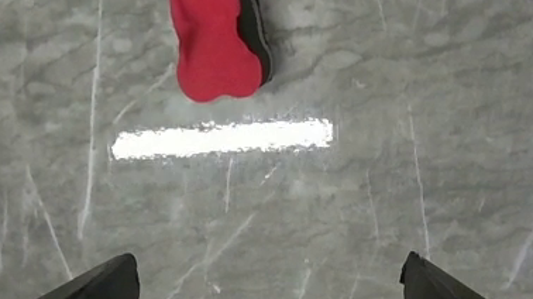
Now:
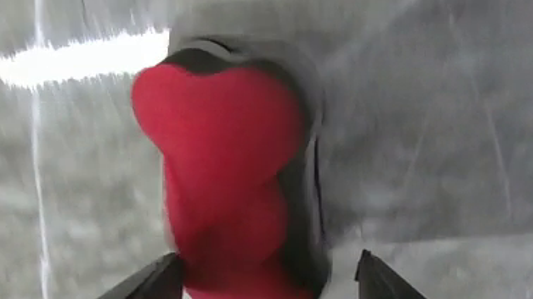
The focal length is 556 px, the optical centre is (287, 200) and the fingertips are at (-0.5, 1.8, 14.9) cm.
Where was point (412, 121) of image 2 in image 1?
out of view
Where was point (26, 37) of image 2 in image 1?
out of view
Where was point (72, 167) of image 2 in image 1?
out of view
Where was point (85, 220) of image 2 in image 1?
[124, 37]
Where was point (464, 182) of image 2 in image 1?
[353, 6]
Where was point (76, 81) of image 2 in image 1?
out of view
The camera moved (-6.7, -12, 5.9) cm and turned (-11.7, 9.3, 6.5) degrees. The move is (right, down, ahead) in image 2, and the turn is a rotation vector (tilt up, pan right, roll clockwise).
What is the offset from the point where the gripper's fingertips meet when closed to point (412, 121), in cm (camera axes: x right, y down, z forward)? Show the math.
In image 1: out of view, so can't triangulate
Depth ≈ 13.8 cm
Right of the camera = (x − centre x) × depth ÷ focal length = (412 − 287) × 13.8 ÷ 556 = 3.1 cm
Down from the camera = (y − centre y) × depth ÷ focal length = (121 − 200) × 13.8 ÷ 556 = -2.0 cm
Offset = (right, down, depth) − fingertips = (3.1, -2.0, 13.8) − (-0.5, 1.8, 14.9) = (3.6, -3.8, -1.1) cm
Between the fingers? no
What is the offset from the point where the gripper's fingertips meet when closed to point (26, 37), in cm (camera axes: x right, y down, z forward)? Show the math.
In image 1: out of view, so can't triangulate
Depth ≈ 13.1 cm
Right of the camera = (x − centre x) × depth ÷ focal length = (26 − 287) × 13.1 ÷ 556 = -6.1 cm
Down from the camera = (y − centre y) × depth ÷ focal length = (37 − 200) × 13.1 ÷ 556 = -3.8 cm
Offset = (right, down, depth) − fingertips = (-6.1, -3.8, 13.1) − (-0.5, 1.8, 14.9) = (-5.6, -5.6, -1.8) cm
Between the fingers? no
